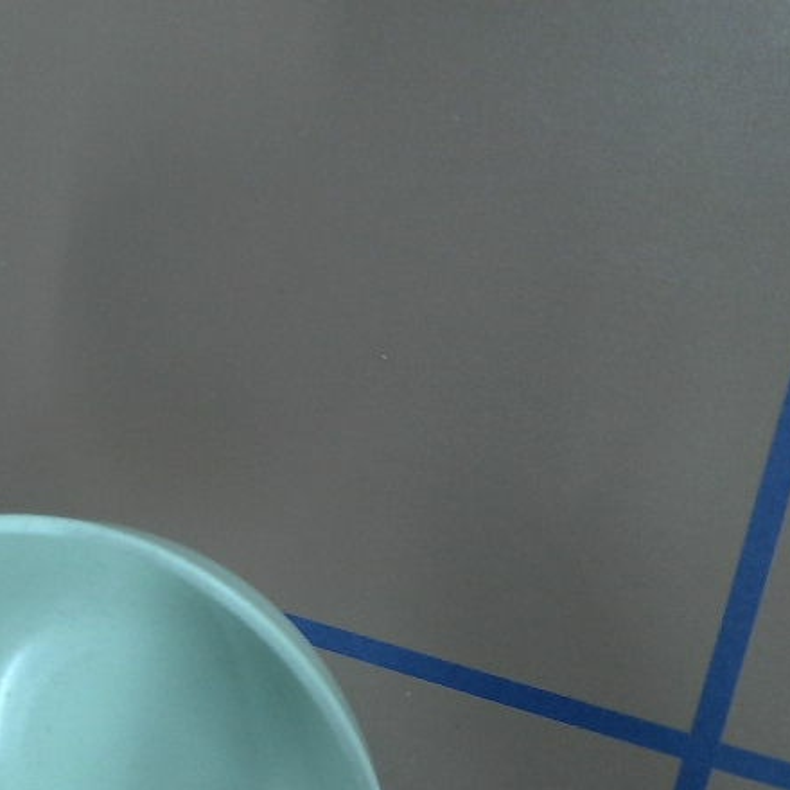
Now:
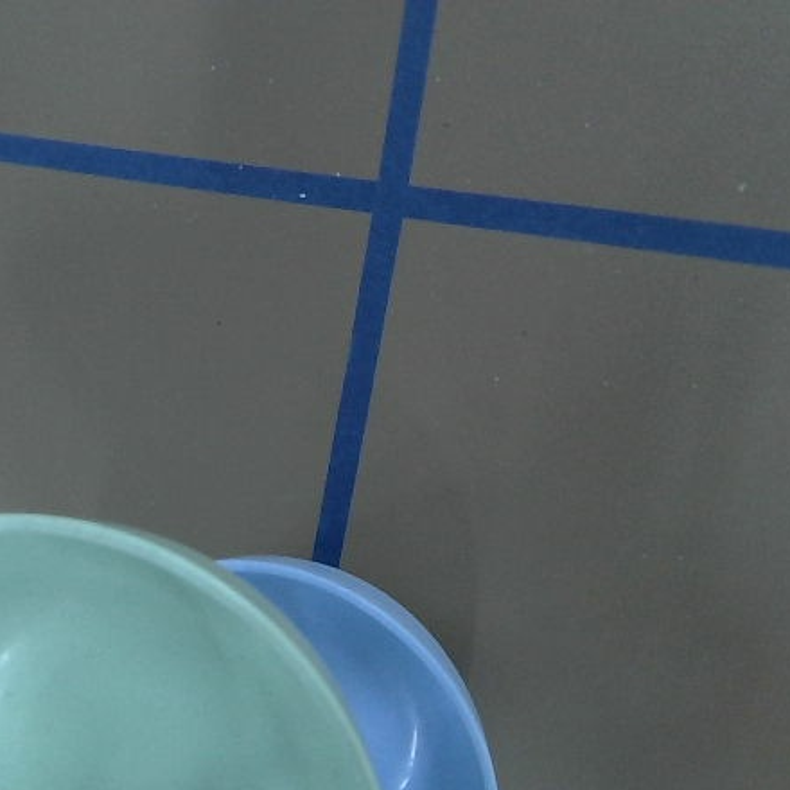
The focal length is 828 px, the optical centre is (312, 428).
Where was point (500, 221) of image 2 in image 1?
out of view
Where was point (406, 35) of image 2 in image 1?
out of view
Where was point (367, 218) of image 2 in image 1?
out of view
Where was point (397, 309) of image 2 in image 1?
out of view
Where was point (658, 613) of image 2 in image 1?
out of view
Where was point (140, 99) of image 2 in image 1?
out of view
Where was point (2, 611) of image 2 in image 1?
out of view
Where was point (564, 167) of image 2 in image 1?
out of view
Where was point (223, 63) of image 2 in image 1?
out of view
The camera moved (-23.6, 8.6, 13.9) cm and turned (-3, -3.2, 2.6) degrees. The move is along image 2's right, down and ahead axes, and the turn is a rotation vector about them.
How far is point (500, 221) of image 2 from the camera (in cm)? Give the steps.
Same point in image 1: out of view, so can't triangulate
Depth ≈ 25.0 cm
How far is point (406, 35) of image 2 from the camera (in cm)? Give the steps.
Same point in image 1: out of view, so can't triangulate
Depth ≈ 25.2 cm
